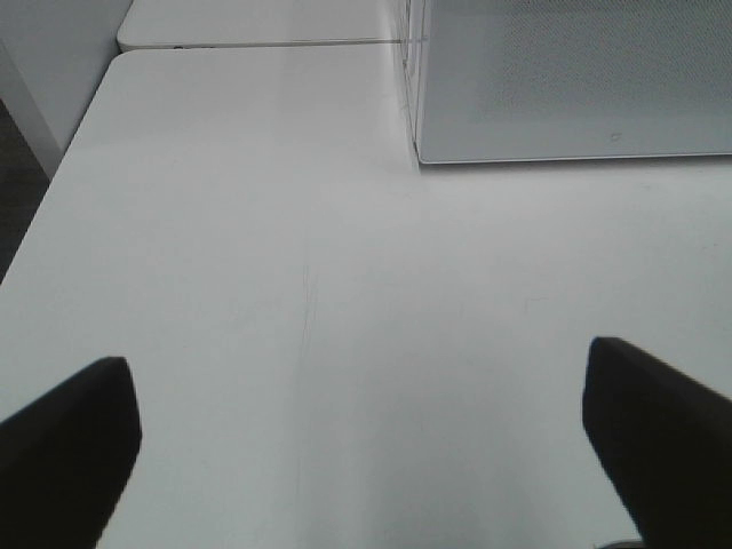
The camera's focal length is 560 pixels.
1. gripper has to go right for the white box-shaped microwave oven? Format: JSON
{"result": true}
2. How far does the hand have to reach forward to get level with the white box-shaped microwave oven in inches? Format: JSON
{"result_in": 14.6}
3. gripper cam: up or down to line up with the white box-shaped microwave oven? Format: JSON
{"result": "up"}
